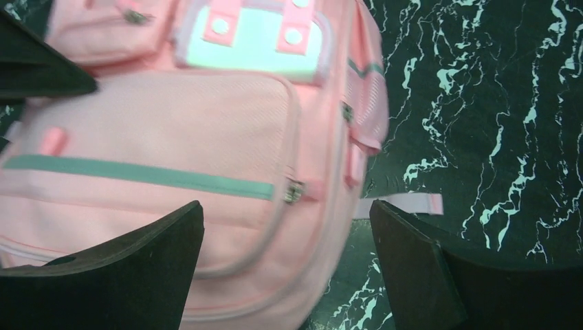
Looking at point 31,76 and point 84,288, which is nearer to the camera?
point 84,288

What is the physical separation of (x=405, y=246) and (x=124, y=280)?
8.9cm

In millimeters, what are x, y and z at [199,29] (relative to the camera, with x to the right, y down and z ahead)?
(-73, -109, 233)

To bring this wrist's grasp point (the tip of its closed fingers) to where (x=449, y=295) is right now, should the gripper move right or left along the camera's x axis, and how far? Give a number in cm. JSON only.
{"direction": "right", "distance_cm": 4.9}

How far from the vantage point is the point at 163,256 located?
101mm

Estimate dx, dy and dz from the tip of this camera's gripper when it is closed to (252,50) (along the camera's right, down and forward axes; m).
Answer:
(-0.022, -0.107, 0.076)

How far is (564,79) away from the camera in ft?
1.386

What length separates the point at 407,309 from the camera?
10.4 cm

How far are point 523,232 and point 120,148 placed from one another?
1.483 ft

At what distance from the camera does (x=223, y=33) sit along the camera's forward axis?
231 mm

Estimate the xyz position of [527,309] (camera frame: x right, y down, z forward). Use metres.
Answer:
(0.044, 0.026, 0.055)

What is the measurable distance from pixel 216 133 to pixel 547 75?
48.4 centimetres

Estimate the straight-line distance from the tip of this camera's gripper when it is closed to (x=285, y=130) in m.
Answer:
0.065

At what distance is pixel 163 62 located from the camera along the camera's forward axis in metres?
0.236

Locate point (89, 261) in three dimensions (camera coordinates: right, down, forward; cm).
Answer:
(-5.1, 2.4, 7.5)

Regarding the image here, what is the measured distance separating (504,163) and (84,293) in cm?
46.3

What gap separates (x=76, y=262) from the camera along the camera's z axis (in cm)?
7.3

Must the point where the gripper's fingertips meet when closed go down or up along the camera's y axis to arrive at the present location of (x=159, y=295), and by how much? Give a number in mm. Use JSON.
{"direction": "down", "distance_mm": 24}

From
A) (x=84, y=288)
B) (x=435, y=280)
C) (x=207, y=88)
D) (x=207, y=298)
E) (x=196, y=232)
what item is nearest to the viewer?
(x=84, y=288)

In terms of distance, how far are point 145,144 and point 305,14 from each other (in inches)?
6.10

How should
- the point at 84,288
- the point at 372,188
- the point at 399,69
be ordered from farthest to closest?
the point at 399,69
the point at 372,188
the point at 84,288

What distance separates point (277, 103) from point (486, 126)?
337 millimetres

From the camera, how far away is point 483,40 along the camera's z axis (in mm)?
433

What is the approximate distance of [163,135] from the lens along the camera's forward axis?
21.1 cm

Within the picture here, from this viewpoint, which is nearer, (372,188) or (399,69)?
(372,188)

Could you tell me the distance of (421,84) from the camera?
0.413m

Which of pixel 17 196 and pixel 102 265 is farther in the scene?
pixel 17 196
